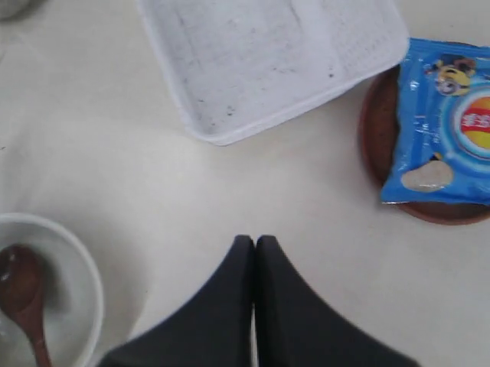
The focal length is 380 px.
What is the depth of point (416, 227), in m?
0.312
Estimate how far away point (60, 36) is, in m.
0.319
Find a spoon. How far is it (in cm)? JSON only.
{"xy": [21, 271], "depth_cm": 27.5}
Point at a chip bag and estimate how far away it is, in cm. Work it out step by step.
Pixel: (441, 158)
Opposite edges: (435, 201), (438, 41)
Apparent size = √((438 − 435)² + (201 − 41)²) = 160 px
Real size ≈ 12.1 cm
Depth = focal length × real size ÷ apparent size = 380 × 12.1 ÷ 160 = 28.7 cm
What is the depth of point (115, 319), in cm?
29.7
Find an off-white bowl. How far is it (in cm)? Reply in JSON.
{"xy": [73, 307], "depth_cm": 29.6}
